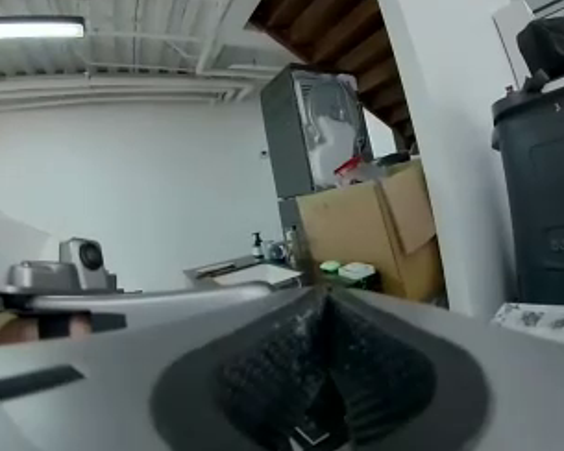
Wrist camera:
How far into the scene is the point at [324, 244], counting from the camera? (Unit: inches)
~46.0 inches

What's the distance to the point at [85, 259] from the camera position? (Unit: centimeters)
~16.0 centimeters

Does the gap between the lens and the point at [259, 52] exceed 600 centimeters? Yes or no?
no

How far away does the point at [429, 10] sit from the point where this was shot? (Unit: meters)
~0.833 meters

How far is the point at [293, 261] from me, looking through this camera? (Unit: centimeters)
~133.0 centimeters

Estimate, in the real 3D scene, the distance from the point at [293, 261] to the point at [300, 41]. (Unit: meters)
~2.031 meters

